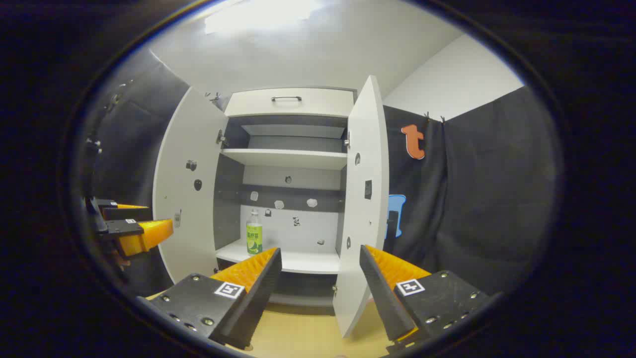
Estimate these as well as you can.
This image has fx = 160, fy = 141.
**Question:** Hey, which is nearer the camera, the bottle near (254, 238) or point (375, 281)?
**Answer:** point (375, 281)

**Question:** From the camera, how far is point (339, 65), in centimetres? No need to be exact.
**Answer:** 141 centimetres

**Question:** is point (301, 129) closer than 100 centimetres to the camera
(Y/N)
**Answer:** Y

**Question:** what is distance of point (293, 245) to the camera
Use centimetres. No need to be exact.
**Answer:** 75 centimetres

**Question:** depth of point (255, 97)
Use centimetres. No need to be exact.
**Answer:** 51 centimetres

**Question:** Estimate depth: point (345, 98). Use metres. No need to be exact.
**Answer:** 0.53 metres

